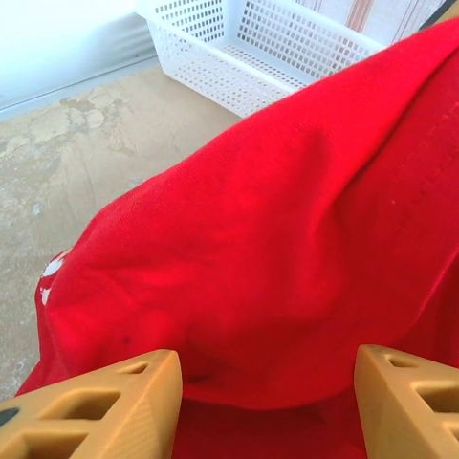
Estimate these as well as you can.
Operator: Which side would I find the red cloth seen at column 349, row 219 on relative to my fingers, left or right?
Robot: Right
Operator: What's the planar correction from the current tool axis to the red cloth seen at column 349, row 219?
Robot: Right by 2.0 cm, up by 3.5 cm
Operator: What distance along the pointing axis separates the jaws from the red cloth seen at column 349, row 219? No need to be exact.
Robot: ~1 centimetre
